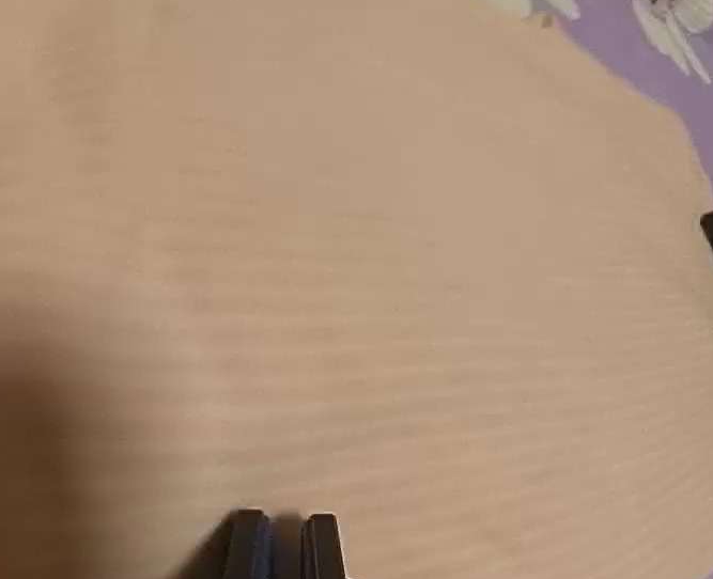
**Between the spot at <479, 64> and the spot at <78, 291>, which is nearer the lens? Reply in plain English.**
The spot at <78, 291> is closer.

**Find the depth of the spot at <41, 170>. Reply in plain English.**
It's roughly 11.1 centimetres from the lens.

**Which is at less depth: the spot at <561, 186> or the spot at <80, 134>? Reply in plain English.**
the spot at <80, 134>

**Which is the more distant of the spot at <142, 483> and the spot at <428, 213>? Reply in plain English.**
My answer is the spot at <428, 213>.

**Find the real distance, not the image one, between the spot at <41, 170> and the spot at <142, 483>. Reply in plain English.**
approx 6.1 centimetres

